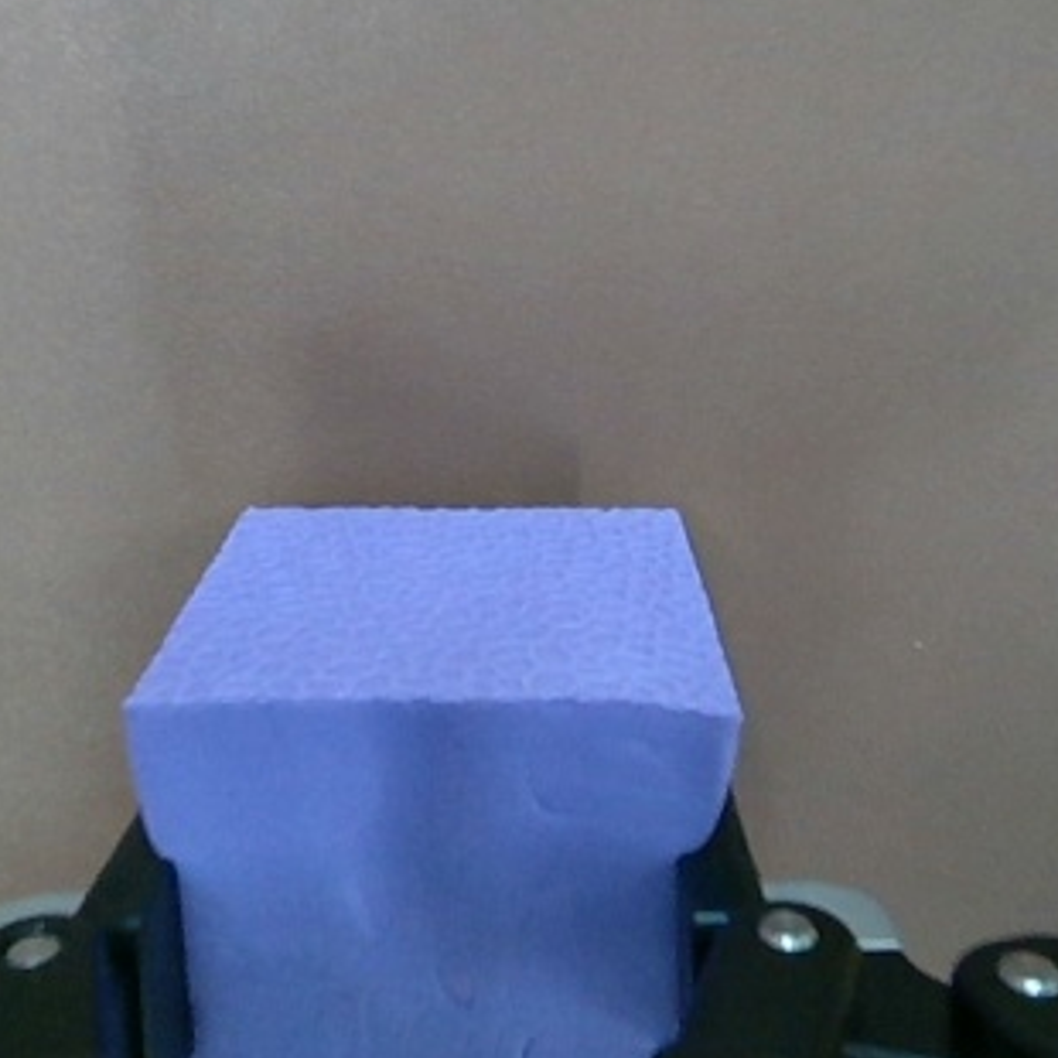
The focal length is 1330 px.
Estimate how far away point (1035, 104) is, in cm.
18.7
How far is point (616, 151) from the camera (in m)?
0.186
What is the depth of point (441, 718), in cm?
12.7
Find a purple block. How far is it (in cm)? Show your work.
Location: (435, 735)
Edges: (148, 827), (711, 827)
Apparent size = 711 - 148 = 563 px
Physical size ~ 5.5 cm
Distance from the camera = focal length * physical size / apparent size = 1330 * 5.5 / 563 = 13.0 cm
